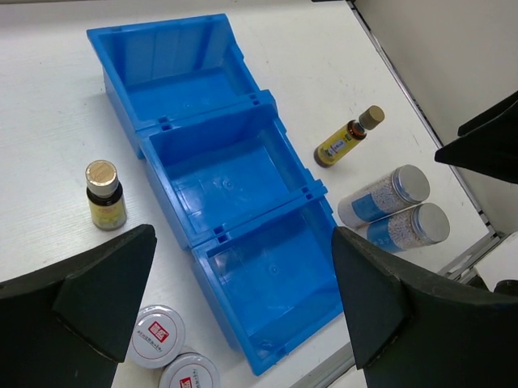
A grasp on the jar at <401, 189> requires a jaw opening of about 55 mm.
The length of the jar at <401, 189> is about 157 mm.
